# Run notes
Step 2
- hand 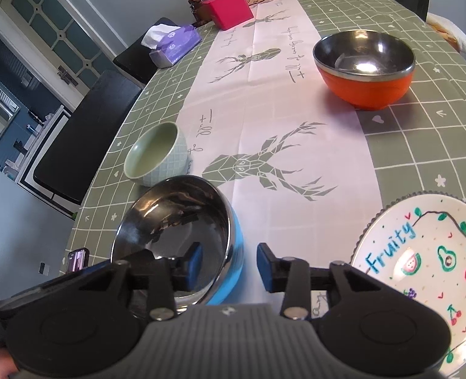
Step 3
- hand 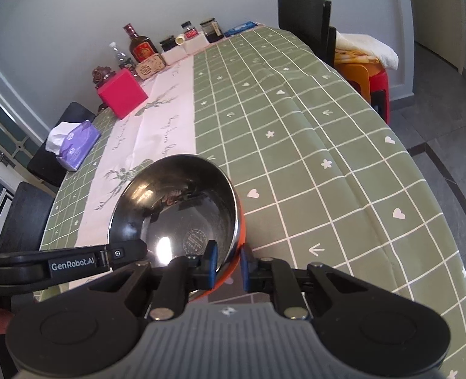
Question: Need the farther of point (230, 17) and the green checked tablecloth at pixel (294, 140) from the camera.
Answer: Point (230, 17).

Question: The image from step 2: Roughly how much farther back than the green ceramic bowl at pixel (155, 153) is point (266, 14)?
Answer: About 24.4 cm.

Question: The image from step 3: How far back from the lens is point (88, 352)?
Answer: About 3.5 cm.

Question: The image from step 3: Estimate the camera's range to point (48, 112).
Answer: About 91.5 cm.

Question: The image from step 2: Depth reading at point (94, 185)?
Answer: About 43.4 cm.

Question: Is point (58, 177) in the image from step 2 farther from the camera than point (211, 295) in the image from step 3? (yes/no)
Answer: Yes.

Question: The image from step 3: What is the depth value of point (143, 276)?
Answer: About 7.7 cm.

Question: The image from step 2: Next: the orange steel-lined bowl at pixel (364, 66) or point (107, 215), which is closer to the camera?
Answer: The orange steel-lined bowl at pixel (364, 66).

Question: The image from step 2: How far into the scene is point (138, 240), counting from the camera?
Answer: About 20.0 cm.

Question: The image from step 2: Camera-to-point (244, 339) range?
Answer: About 4.6 cm.

